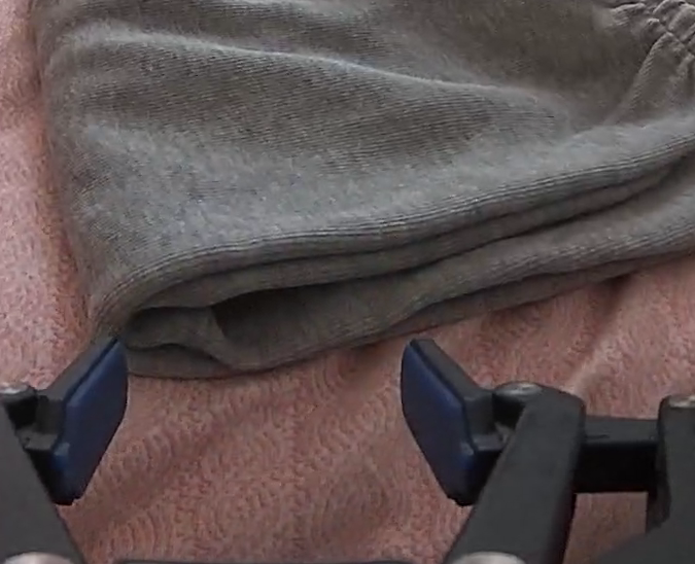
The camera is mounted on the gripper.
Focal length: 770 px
Relative to the camera, point 555,59 sits at a depth of 309mm.
The 3D distance between point 583,309 and point 352,204 comes to 84mm.
Between point 352,204 and point 559,24, the lens is nearest to point 352,204.
